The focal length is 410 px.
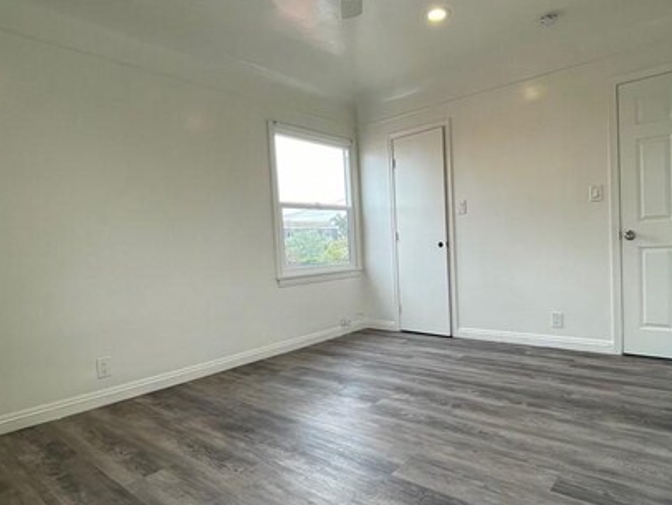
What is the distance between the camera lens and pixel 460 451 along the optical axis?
1.79 metres

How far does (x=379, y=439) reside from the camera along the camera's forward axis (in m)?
1.99

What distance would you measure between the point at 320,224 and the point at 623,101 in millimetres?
2750

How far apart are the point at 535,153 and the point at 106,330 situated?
3.45 m

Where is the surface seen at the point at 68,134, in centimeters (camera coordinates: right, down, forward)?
(-163, -72, 278)

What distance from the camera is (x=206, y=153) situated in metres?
3.40

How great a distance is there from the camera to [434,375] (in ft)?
9.43

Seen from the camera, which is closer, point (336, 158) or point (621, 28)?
point (621, 28)

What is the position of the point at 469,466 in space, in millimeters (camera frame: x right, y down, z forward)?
(571, 902, 1667)

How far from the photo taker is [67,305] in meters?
2.74

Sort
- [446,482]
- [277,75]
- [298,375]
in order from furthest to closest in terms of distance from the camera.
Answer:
[277,75] > [298,375] > [446,482]

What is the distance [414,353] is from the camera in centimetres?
347

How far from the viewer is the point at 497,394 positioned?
240 cm

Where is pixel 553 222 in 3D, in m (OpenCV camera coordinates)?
(1.80, -0.24, 3.23)

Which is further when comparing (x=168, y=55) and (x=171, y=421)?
(x=168, y=55)

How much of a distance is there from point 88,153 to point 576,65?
138 inches

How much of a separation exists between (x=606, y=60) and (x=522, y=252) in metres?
1.55

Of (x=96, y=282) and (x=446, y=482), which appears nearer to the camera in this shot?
(x=446, y=482)

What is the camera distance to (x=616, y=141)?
289 centimetres

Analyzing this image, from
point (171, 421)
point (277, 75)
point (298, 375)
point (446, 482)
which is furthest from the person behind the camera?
point (277, 75)

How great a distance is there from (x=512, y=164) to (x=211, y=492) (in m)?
3.17

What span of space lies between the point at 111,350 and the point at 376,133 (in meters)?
3.09

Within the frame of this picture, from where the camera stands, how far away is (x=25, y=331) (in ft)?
8.50
